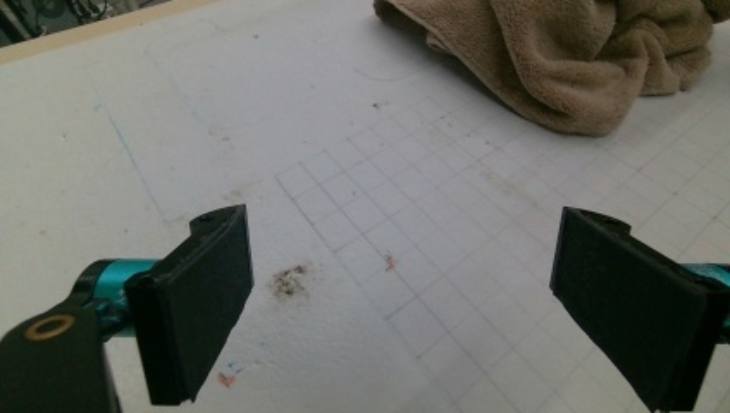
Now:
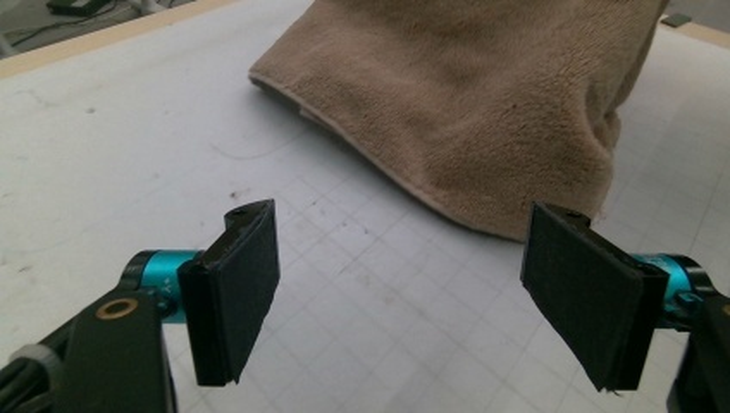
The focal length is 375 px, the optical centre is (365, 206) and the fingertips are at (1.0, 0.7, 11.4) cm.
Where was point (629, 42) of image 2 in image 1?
out of view
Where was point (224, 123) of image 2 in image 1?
[362, 51]
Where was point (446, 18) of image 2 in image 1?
out of view
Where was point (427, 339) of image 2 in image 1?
[540, 223]
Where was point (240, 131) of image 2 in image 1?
[376, 59]
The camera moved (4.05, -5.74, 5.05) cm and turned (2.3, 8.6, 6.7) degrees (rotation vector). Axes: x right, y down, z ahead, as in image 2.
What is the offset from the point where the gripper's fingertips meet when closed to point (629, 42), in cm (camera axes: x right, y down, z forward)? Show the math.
In image 1: out of view, so can't triangulate
Estimated depth ~ 20.8 cm
Right of the camera ~ 14.8 cm
Down from the camera ~ -9.2 cm
Offset = (right, down, depth) - fingertips = (14.8, -9.2, 20.8) - (1.0, 0.7, 11.4) = (13.8, -9.9, 9.4) cm
Between the fingers? no
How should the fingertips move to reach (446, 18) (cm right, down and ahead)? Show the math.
In image 1: out of view, so can't triangulate
Estimated depth ~ 26.7 cm
Right of the camera = (x - centre x) * depth / focal length = (446 - 365) * 26.7 / 375 = 5.8 cm
Down from the camera = (y - centre y) * depth / focal length = (18 - 206) * 26.7 / 375 = -13.4 cm
Offset = (right, down, depth) - fingertips = (5.8, -13.4, 26.7) - (1.0, 0.7, 11.4) = (4.8, -14.1, 15.3) cm
Between the fingers? no
